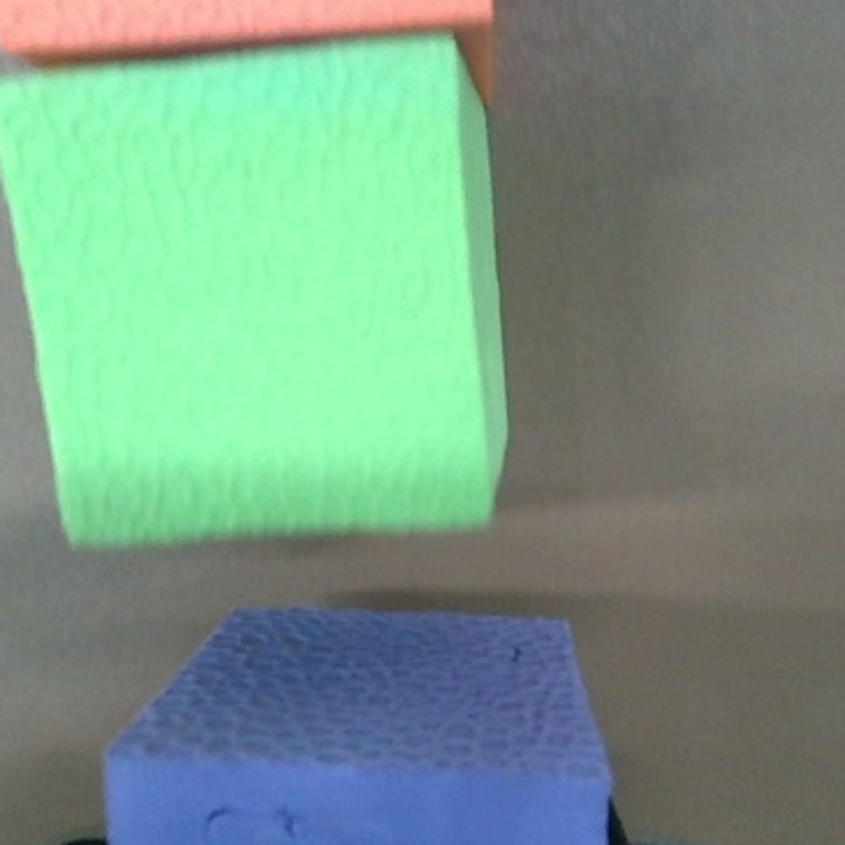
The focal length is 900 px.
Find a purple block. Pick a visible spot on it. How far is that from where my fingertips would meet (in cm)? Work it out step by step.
Where the fingertips would meet: pixel (390, 807), depth ≈ 16.4 cm
Purple block: pixel (422, 748), depth ≈ 10.4 cm
Ahead = object depth - fingertip depth = 10.4 - 16.4 = -6.0 cm
Right of the fingertips ≈ 0.7 cm
Down from the fingertips ≈ -3.0 cm
Straight-line distance = √(ahead² + right² + down²) = √((-6.0)² + 0.7² + (-3.0)²) = 6.7 cm
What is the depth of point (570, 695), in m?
0.122
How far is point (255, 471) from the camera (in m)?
0.119
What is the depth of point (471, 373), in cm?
11.6
